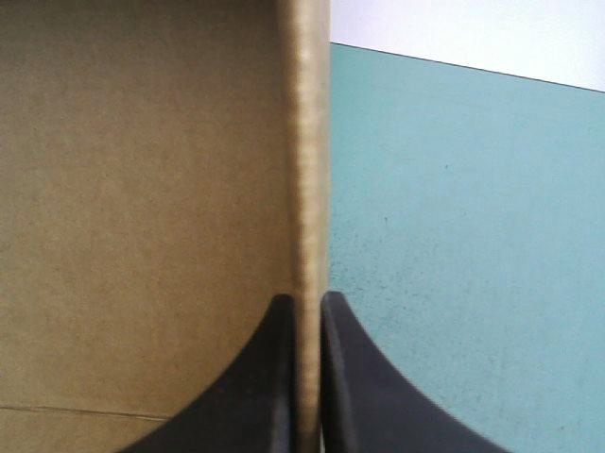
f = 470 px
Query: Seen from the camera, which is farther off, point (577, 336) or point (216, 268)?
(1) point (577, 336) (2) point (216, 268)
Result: 1
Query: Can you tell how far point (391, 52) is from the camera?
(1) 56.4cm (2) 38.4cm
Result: 1
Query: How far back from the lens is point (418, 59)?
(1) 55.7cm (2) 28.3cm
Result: 1
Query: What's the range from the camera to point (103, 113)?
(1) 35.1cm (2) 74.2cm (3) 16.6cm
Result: 3
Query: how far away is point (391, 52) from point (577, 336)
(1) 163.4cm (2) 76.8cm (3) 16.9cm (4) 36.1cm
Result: 4
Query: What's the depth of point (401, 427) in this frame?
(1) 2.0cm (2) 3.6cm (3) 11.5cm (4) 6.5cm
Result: 4
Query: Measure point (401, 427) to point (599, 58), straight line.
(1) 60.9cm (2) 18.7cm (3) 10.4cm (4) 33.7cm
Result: 1
